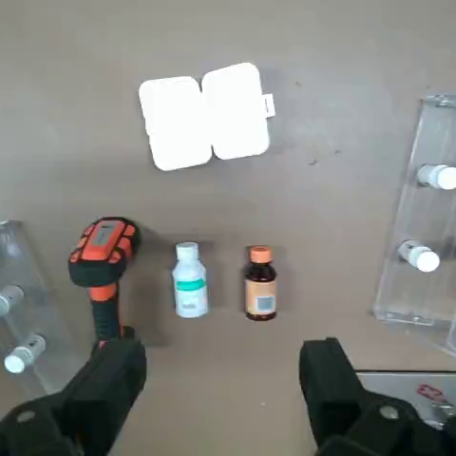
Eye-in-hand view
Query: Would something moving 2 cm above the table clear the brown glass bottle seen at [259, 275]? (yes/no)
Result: no
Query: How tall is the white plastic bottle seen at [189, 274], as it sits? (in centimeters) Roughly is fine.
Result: I'd say 4 cm.
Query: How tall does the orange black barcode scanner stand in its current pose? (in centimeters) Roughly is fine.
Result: Its top is 10 cm up.
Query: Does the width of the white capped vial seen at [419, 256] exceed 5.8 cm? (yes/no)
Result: no
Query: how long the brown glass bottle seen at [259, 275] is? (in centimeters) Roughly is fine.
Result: Roughly 10 cm.
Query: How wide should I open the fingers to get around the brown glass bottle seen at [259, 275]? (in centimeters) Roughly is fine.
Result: I'd say 4 cm.
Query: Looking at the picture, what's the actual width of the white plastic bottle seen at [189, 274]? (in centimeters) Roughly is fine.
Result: 4 cm, roughly.
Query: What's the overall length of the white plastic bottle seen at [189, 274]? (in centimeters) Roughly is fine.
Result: 10 cm, roughly.
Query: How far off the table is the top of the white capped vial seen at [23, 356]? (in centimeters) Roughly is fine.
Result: It reaches 6 cm.
